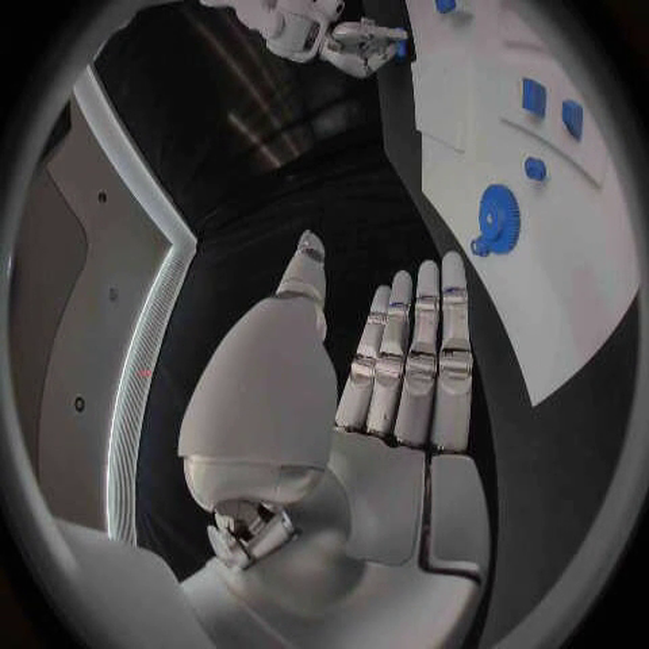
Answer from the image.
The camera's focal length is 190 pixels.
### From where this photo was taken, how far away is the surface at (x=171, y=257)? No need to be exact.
I'd say 118 centimetres.

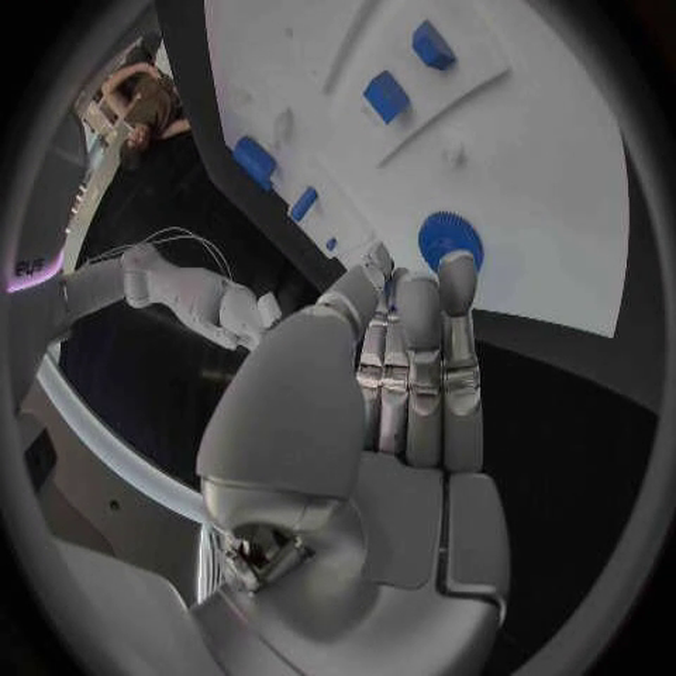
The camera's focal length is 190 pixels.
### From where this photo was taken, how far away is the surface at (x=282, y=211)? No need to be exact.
I'd say 36 centimetres.

